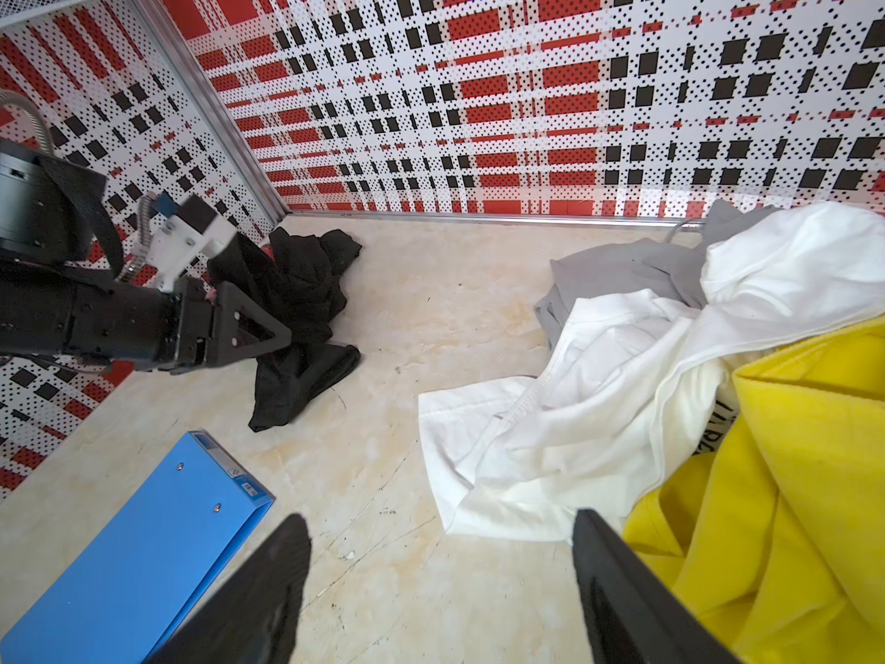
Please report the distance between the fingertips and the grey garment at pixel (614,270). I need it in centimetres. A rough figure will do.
40
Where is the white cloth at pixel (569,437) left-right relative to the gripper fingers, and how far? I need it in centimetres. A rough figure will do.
8 to the right
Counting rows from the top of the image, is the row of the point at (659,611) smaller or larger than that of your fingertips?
larger
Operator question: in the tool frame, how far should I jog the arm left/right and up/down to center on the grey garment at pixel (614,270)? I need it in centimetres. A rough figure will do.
20 to the right and 5 down
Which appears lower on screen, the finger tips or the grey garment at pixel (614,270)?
the finger tips
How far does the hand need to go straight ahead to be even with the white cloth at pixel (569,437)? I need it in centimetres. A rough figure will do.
12
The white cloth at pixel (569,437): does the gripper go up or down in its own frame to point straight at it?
down
